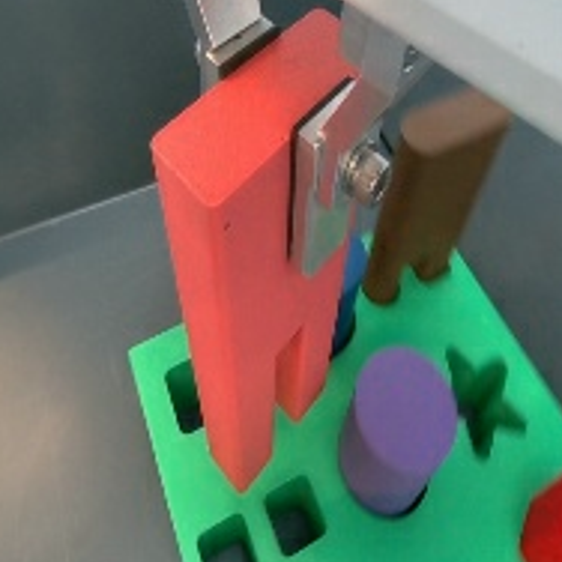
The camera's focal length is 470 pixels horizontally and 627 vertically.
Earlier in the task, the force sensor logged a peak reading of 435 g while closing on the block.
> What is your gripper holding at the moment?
A red block with a notched end
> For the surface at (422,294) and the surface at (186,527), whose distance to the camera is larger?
surface at (422,294)
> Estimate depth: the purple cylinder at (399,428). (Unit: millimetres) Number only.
221
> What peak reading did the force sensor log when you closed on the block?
The force sensor logged a peak reading of 435 g.
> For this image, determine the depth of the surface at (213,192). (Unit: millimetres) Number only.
113
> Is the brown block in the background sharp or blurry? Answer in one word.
Blurry
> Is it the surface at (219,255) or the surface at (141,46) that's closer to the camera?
surface at (219,255)
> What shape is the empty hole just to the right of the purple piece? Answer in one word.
Star
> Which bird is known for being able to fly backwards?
The hummingbird
